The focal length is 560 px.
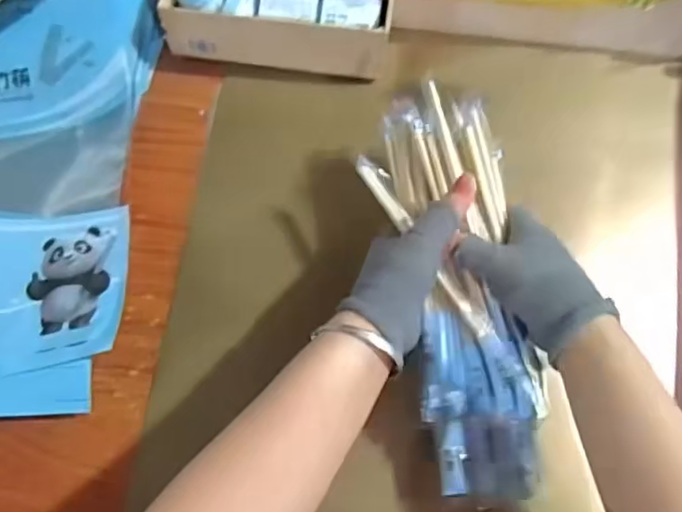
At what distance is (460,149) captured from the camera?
16.94 inches

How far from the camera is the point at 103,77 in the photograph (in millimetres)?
508

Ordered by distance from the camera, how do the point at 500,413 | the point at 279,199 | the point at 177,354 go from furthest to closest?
the point at 279,199 > the point at 177,354 > the point at 500,413

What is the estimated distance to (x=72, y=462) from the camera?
1.393 ft

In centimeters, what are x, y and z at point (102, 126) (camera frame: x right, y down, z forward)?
(-22.3, -12.0, 50.9)

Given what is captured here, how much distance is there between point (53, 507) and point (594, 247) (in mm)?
517

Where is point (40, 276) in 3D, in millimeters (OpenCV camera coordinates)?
(-252, 17, 457)

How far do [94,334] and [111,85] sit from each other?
236 mm

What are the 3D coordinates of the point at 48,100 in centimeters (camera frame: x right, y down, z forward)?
(-27.0, -14.3, 50.0)

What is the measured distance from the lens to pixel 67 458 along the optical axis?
425 mm

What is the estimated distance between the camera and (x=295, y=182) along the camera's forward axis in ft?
1.690

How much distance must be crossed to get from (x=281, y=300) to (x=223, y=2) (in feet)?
0.925

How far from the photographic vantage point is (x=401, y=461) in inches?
17.02

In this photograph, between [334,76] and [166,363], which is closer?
[166,363]

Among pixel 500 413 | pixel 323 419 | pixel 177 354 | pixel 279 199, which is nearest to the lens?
pixel 323 419

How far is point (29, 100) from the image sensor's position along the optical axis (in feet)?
1.629

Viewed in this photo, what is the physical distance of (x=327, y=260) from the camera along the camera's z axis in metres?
0.488

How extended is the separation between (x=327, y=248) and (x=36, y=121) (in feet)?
0.954

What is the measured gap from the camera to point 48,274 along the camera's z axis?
1.496ft

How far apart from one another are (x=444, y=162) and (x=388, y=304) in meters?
0.124

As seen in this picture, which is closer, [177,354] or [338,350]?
[338,350]

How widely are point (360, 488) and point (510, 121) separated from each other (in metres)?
0.405

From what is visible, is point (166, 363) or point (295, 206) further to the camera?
point (295, 206)
